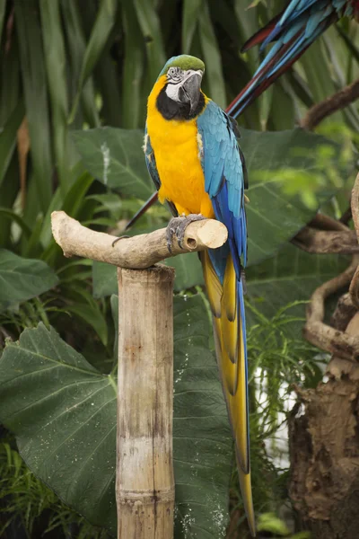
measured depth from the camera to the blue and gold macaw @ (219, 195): 1.824 metres.
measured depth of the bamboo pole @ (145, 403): 1.784 metres.
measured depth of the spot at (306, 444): 2.172 metres.
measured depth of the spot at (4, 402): 1.991 metres.
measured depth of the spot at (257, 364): 2.295 metres.
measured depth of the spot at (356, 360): 2.108 metres.
